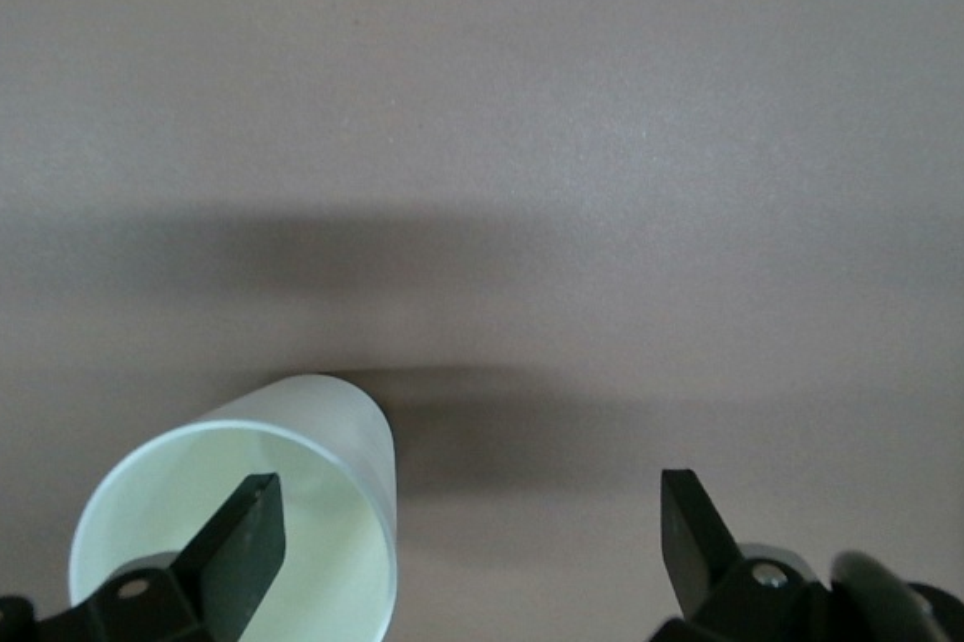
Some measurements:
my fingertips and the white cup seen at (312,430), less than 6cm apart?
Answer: Yes.
